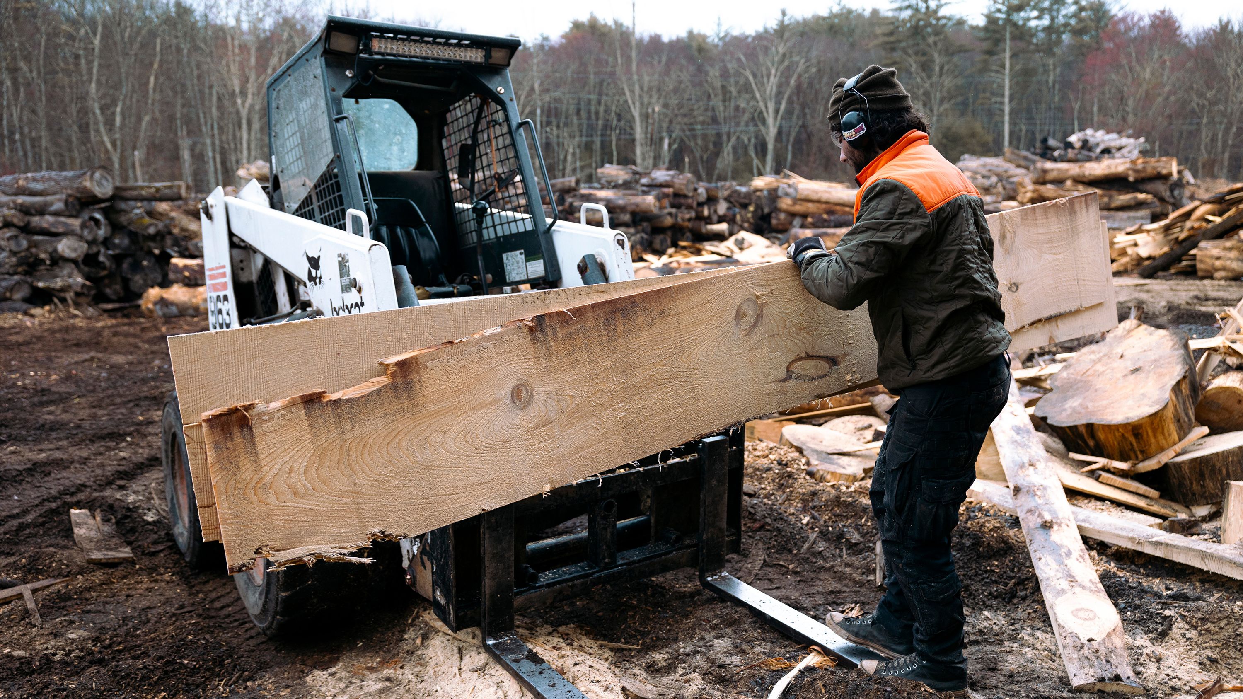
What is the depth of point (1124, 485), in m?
4.645
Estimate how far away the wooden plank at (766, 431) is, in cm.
611.7
